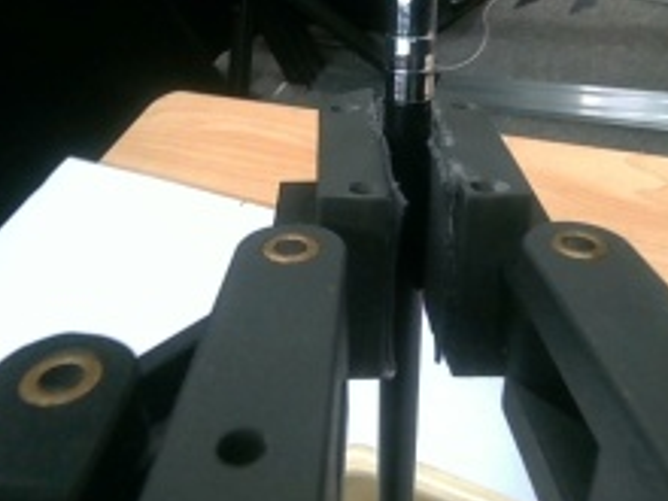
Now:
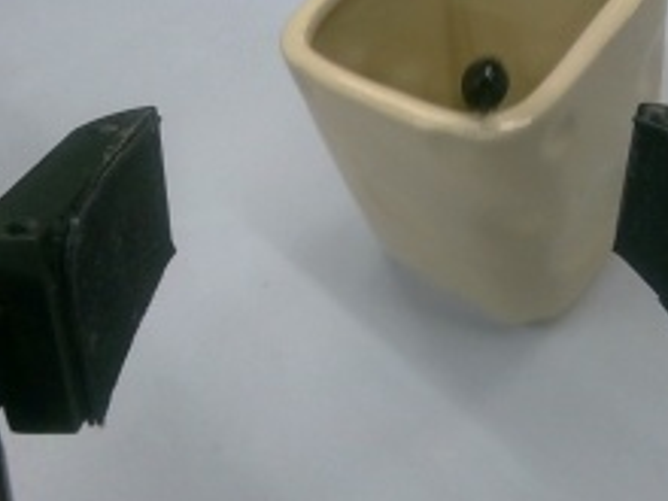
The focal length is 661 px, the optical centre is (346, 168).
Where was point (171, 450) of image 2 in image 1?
out of view
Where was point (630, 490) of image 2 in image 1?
out of view
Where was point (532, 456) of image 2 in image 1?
out of view
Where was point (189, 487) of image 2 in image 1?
out of view
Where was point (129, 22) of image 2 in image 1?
hidden
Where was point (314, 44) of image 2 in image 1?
out of view
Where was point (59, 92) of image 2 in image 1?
out of view
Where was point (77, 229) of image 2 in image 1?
on the gripper
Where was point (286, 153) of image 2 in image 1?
out of view
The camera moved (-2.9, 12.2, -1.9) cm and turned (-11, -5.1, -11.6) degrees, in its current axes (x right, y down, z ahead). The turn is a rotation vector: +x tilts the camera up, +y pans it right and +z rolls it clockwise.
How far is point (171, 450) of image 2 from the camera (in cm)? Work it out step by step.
In image 1: out of view, so can't triangulate
Estimated depth ≈ 23.3 cm
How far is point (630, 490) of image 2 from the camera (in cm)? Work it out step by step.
In image 1: out of view, so can't triangulate
Estimated depth ≈ 18.5 cm
